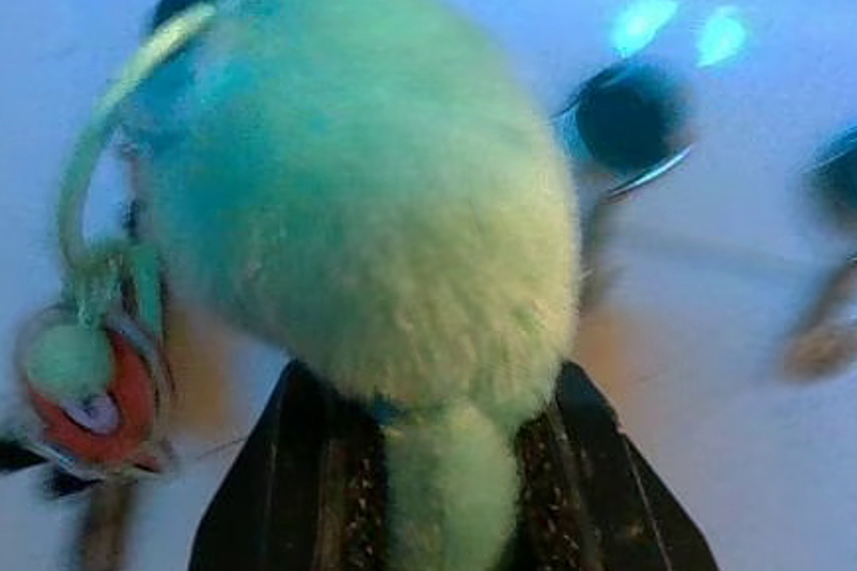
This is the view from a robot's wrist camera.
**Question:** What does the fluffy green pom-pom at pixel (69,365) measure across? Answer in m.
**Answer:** 0.013 metres

